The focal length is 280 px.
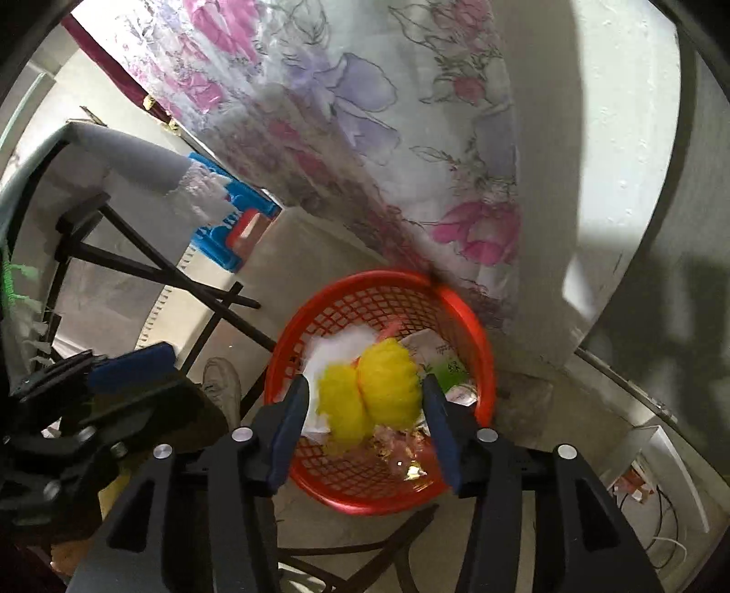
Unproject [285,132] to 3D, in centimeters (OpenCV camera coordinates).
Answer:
(-8.3, -18.3, 23.8)

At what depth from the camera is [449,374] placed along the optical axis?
0.846 feet

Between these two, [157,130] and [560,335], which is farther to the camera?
[157,130]

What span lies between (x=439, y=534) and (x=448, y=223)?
60.3cm

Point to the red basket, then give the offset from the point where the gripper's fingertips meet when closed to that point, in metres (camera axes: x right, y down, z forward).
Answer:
[474, 329], offset (0.075, -0.023, 0.061)

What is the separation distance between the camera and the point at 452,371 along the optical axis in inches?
10.13

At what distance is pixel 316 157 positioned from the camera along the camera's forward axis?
243 mm

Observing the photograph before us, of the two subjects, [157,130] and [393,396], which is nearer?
[393,396]

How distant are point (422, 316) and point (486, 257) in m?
0.116

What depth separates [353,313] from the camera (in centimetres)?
29.4

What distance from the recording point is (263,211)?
1.180 meters

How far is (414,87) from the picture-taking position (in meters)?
0.079

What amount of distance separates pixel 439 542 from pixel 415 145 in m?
0.658

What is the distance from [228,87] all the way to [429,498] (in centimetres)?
42.8

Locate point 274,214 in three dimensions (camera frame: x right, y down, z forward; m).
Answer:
(-0.439, -0.457, 1.236)

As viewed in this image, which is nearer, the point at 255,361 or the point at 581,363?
the point at 581,363

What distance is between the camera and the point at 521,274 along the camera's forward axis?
0.301m

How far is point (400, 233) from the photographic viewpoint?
0.207m
